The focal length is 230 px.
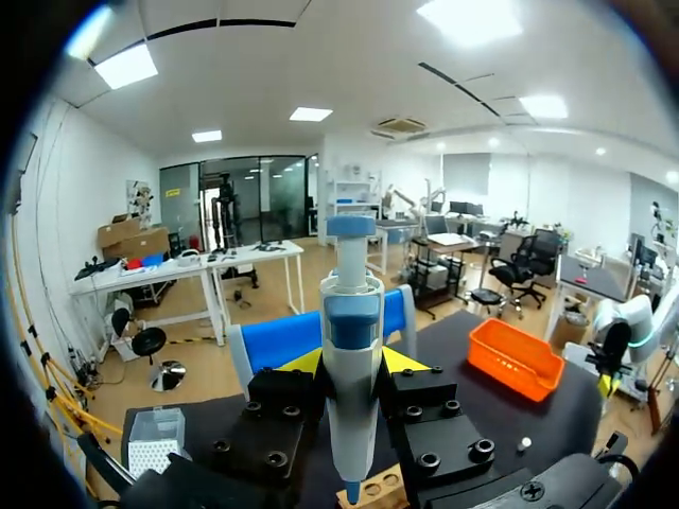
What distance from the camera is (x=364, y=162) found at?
478.0cm

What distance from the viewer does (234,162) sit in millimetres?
4668

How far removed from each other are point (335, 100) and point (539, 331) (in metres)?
3.888

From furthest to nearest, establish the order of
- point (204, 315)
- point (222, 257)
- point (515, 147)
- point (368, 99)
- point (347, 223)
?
point (515, 147) → point (368, 99) → point (204, 315) → point (222, 257) → point (347, 223)

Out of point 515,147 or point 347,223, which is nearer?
point 347,223

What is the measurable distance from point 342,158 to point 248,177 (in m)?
2.412

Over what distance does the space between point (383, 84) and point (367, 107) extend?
87.4 cm

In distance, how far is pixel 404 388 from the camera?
7.0cm

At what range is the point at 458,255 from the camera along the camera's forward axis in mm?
4400

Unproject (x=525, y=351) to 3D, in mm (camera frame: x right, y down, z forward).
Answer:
(509, 250, 474)

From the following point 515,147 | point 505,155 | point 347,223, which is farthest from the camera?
point 505,155

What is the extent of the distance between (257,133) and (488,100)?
13.785 feet

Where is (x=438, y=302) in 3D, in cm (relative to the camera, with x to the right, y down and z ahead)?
(99.8, 42.2, 240.5)

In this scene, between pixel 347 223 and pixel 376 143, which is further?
pixel 376 143

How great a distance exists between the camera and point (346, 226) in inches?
3.18

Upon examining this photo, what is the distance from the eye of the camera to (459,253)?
4.489 m

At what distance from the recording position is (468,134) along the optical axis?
3.227m

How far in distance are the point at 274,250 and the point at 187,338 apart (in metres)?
1.261

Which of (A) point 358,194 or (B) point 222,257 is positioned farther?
(A) point 358,194

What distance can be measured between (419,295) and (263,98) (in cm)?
328.6

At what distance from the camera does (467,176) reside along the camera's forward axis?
200.44 inches

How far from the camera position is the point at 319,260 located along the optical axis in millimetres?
4062

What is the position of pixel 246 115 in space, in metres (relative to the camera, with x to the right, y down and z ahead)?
(-1.678, -2.433, 2.752)
